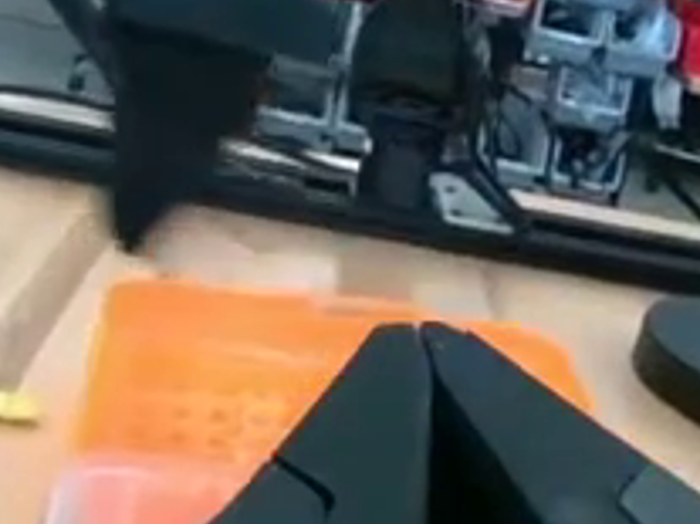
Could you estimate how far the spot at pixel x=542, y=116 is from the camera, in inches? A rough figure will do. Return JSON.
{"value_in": 91}
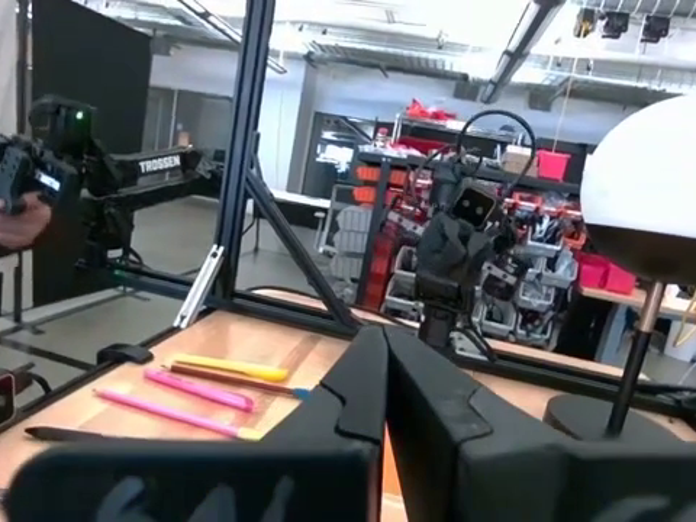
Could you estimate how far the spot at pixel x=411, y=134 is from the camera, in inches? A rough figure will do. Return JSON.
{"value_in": 145}
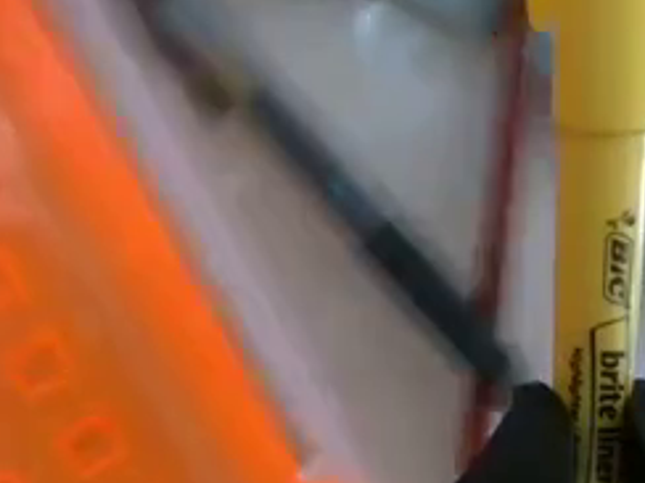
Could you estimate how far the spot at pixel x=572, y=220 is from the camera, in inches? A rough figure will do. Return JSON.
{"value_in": 3}
